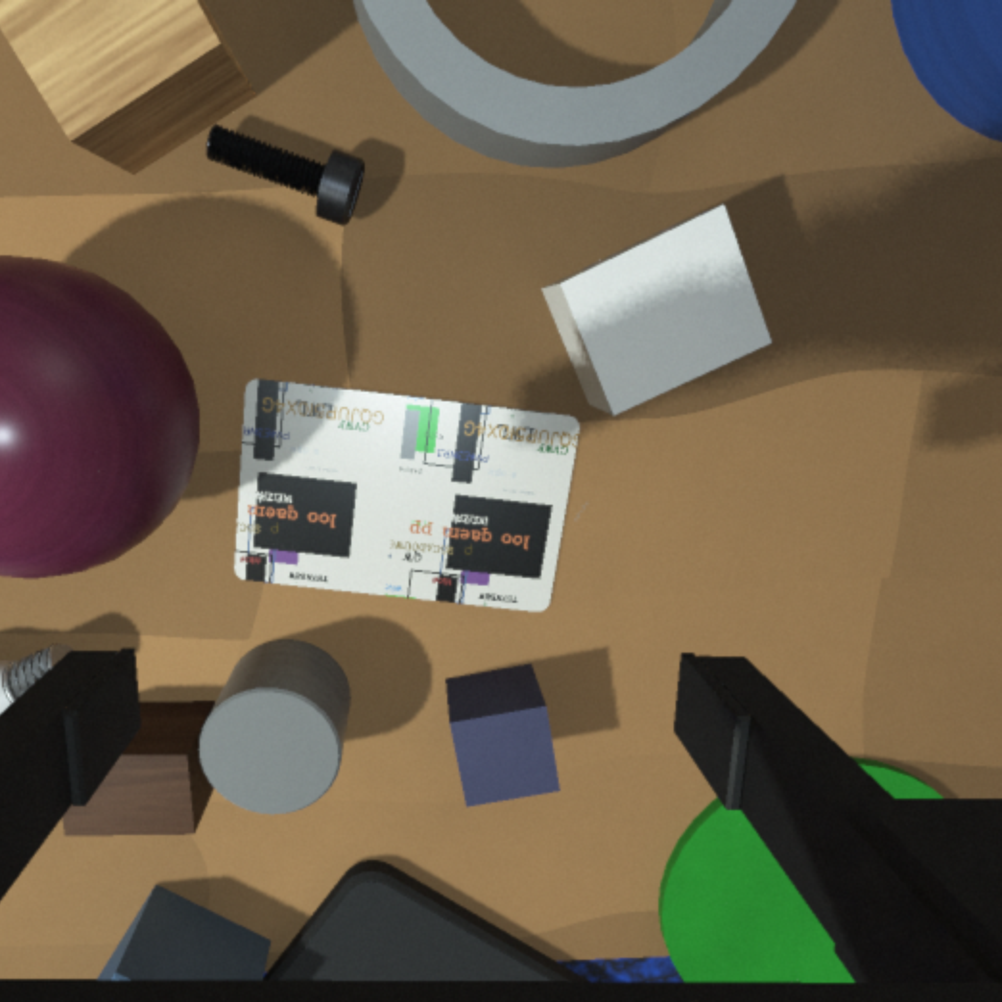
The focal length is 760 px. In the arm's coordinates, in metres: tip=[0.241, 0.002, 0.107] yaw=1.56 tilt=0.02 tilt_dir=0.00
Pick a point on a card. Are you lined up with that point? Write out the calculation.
Card: pixel (402, 496)
Going straight down, the gripper lands at: (410, 528)
Offset right in the picture ≈ -0.002 m
Offset up in the picture ≈ 0.009 m
Picture right, in the arm's axes = (cos(yaw), sin(yaw)) = (cos(1.56), sin(1.56)) = (0.011, 1.000)
Picture up, in the arm's axes = (-sin(yaw), cos(yaw)) = (-1.000, 0.011)
Move = offset right · picture right + offset up · picture up = -0.002 · (0.011, 1.000) + 0.009 · (-1.000, 0.011) = (-0.009, -0.002) m
Target = tip + move = (0.241, 0.002) + (-0.009, -0.002) = (0.232, 0.000) m
Length of the move = √((-0.009)² + (-0.002)²) = 0.009 m
Lined up (within 0.02 m)? 0.009 < 0.02, so yes
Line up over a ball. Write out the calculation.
Ball: pixel (20, 417)
Going straight down, the gripper lands at: (410, 528)
Offset right in the picture ≈ -0.067 m
Offset up in the picture ≈ 0.036 m
Picture right, in the arm's axes = (cos(yaw), sin(yaw)) = (cos(1.56), sin(1.56)) = (0.011, 1.000)
Picture up, in the arm's axes = (-sin(yaw), cos(yaw)) = (-1.000, 0.011)
Move = offset right · picture right + offset up · picture up = -0.067 · (0.011, 1.000) + 0.036 · (-1.000, 0.011) = (-0.037, -0.067) m
Target = tip + move = (0.241, 0.002) + (-0.037, -0.067) = (0.204, -0.065) m
Length of the move = √((-0.037)² + (-0.067)²) = 0.077 m
Already lined up (within 0.02 m)? 0.077 ≥ 0.02, so no
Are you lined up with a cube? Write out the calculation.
Cube: pixel (501, 736)
Going straight down, the gripper lands at: (410, 528)
Offset right in the picture ≈ 0.024 m
Offset up in the picture ≈ -0.048 m
Picture right, in the arm's axes = (cos(yaw), sin(yaw)) = (cos(1.56), sin(1.56)) = (0.011, 1.000)
Picture up, in the arm's axes = (-sin(yaw), cos(yaw)) = (-1.000, 0.011)
Move = offset right · picture right + offset up · picture up = 0.024 · (0.011, 1.000) + (-0.048) · (-1.000, 0.011) = (0.048, 0.023) m
Target = tip + move = (0.241, 0.002) + (0.048, 0.023) = (0.289, 0.025) m
Length of the move = √(0.048² + 0.023²) = 0.053 m
Lined up (within 0.02 m)? 0.053 ≥ 0.02, so no
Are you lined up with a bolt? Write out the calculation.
Bolt: pixel (294, 171)
Going straight down, the gripper lands at: (410, 528)
Offset right in the picture ≈ -0.027 m
Offset up in the picture ≈ 0.086 m
Picture right, in the arm's axes = (cos(yaw), sin(yaw)) = (cos(1.56), sin(1.56)) = (0.011, 1.000)
Picture up, in the arm's axes = (-sin(yaw), cos(yaw)) = (-1.000, 0.011)
Move = offset right · picture right + offset up · picture up = -0.027 · (0.011, 1.000) + 0.086 · (-1.000, 0.011) = (-0.086, -0.026) m
Target = tip + move = (0.241, 0.002) + (-0.086, -0.026) = (0.155, -0.024) m
Length of the move = √((-0.086)² + (-0.026)²) = 0.090 m
Lined up (within 0.02 m)? 0.090 ≥ 0.02, so no
